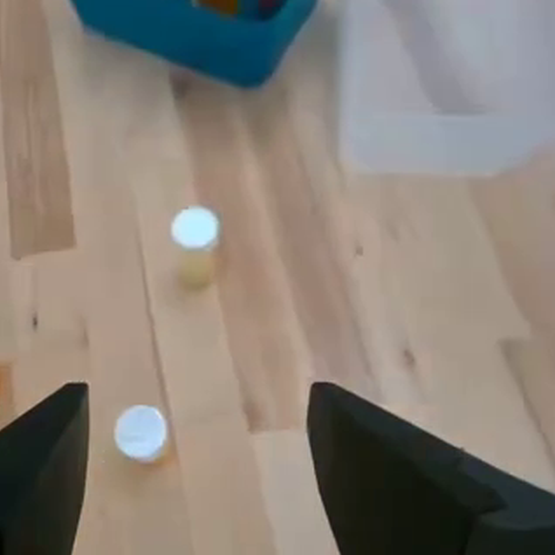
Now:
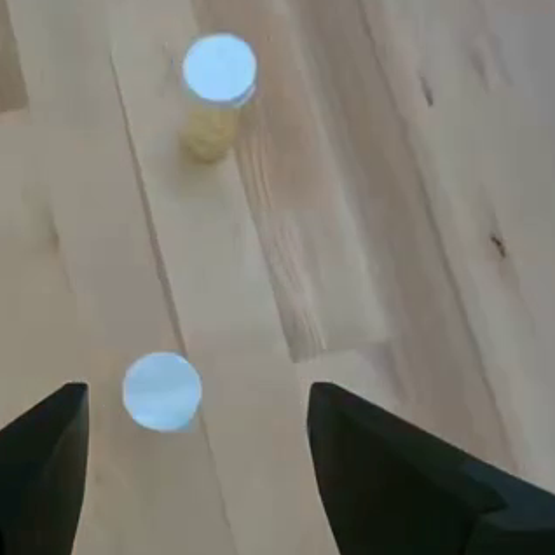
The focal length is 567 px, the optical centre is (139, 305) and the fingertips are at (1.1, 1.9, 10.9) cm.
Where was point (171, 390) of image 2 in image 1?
[147, 429]
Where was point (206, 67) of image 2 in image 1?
[186, 225]
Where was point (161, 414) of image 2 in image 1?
[141, 446]
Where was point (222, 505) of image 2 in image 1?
[190, 536]
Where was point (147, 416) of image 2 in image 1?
[131, 448]
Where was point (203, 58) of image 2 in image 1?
[184, 220]
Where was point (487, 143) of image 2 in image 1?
[402, 286]
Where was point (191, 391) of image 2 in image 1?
[161, 429]
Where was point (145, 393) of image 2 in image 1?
[131, 433]
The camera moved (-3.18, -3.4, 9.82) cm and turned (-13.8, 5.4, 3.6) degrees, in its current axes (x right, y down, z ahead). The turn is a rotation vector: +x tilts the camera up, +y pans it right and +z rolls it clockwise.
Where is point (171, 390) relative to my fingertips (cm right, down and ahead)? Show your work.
Same point in image 1: (147, 429)
Lens distortion: small
Corrected for the turn = (147, 429) rotated by (13.8, -5.4, -3.6) degrees = (97, 292)
Disparity in y = 292 - 390 = -98 px
Pixels from centre = 292 - 305 = -13 px
Depth = (focal length * move down - pixels from centre * move ahead) / disparity = (567 * (-3.4) - (-13) * 9.82) / (-98) = (-1927.8 - (-127.66)) / (-98) = -1800.14 / (-98) = 18.4 cm
Right of the camera = (x - centre x) * depth / focal length = (171 - 139) * 18.4 / 567 = 1.0 cm
Down from the camera = (y - centre y) * depth / focal length = (390 - 305) * 18.4 / 567 = 2.8 cm
From the fingertips = (right, down, depth) - fingertips = (1.0, 2.8, 18.4) - (1.1, 1.9, 10.9) = (-0.1, 0.9, 7.5) cm
Between the fingers? no
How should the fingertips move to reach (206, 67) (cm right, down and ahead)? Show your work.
Same point in image 1: (186, 225)
Lens distortion: small
Corrected for the turn = (186, 225) rotated by (13.8, -5.4, -3.6) degrees = (124, 77)
Disparity in x = 124 - 206 = -82 px
Pixels from centre = 124 - 139 = -15 px
Depth = (focal length * move right - pixels from centre * move ahead) / disparity = (567 * (-3.18) - (-15) * 9.82) / (-82) = (-1803.06 - (-147.3)) / (-82) = -1655.76 / (-82) = 20.2 cm
Right of the camera = (x - centre x) * depth / focal length = (206 - 139) * 20.2 / 567 = 2.4 cm
Down from the camera = (y - centre y) * depth / focal length = (67 - 305) * 20.2 / 567 = -8.5 cm
From the fingertips = (right, down, depth) - fingertips = (2.4, -8.5, 20.2) - (1.1, 1.9, 10.9) = (1.3, -10.4, 9.3) cm
Between the fingers? no
